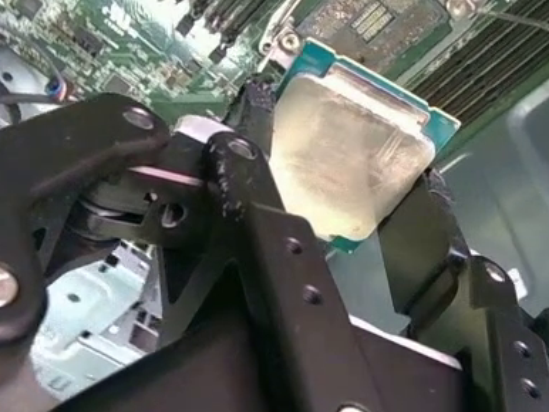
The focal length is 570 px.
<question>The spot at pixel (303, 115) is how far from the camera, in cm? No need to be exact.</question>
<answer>14</answer>
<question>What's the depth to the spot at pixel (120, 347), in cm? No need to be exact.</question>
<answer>32</answer>
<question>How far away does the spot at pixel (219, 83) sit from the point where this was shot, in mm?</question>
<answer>305</answer>
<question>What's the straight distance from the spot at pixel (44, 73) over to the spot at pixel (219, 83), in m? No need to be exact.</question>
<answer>0.10</answer>
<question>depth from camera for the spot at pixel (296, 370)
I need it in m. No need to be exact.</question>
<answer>0.07</answer>
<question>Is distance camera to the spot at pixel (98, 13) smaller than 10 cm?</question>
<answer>No</answer>
